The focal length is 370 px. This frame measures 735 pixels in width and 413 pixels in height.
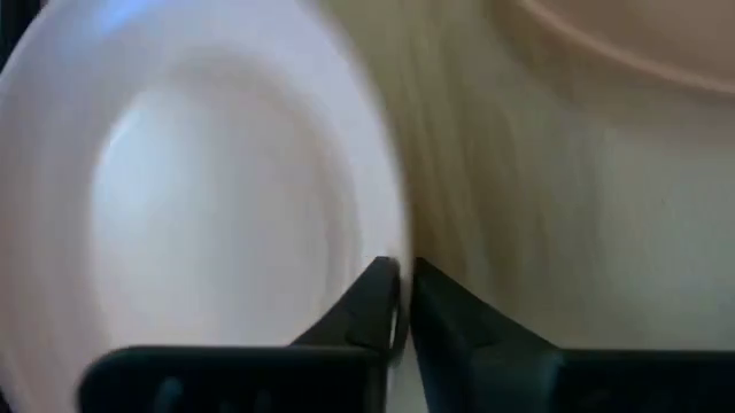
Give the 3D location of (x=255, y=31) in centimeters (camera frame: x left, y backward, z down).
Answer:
(4.0, -12.9, -6.3)

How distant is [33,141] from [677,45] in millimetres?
234

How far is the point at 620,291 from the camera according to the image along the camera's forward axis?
0.10 metres

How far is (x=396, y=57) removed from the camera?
12.7 centimetres

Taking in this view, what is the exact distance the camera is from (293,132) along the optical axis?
131 millimetres

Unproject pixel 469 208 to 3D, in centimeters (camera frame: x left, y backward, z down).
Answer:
(-3.0, -11.3, -0.1)

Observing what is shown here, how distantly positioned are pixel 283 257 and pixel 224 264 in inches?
1.10

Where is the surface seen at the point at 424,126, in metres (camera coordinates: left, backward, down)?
(-0.018, -0.121, -0.027)

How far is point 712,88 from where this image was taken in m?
0.09

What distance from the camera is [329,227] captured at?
0.13 m

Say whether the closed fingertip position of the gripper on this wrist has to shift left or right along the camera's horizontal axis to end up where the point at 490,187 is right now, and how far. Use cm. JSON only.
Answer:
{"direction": "right", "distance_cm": 2.6}

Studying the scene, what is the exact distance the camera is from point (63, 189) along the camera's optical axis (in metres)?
0.17

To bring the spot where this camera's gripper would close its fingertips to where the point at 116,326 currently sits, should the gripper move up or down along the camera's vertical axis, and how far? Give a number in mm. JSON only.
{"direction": "down", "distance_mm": 34}

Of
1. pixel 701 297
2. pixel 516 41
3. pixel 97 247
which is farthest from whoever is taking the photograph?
pixel 97 247

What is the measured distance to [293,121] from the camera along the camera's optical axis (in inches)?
5.16

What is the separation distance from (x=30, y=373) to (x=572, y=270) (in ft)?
0.71

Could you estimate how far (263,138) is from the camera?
0.14 metres

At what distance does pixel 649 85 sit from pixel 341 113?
3.40 inches

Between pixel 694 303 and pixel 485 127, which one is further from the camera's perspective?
pixel 485 127

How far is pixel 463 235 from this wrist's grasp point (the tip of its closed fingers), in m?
0.02

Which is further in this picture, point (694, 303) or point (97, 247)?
point (97, 247)

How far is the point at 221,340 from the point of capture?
0.15 metres

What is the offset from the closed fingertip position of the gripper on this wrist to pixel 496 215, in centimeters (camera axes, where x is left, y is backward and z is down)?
(-2.7, 0.0, -1.8)

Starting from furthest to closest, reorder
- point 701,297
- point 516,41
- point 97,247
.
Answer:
point 97,247
point 516,41
point 701,297

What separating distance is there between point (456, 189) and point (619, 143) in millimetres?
45

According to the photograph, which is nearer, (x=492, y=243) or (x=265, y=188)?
(x=492, y=243)

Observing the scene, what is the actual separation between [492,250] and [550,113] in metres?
0.04
